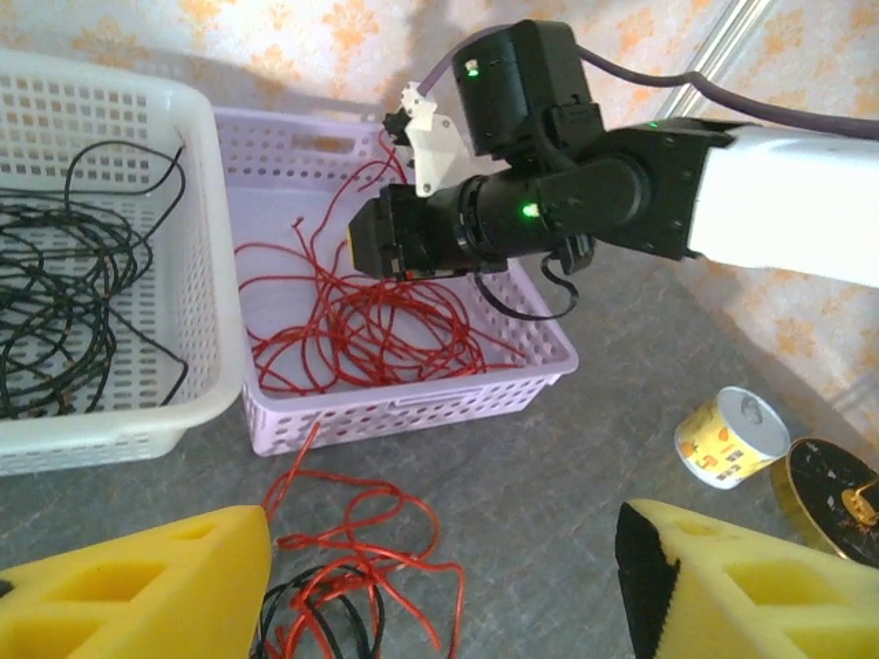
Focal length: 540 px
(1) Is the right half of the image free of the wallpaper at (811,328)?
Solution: no
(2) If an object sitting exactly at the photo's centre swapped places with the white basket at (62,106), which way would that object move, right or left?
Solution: left
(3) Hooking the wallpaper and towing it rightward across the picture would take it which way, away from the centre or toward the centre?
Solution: away from the centre
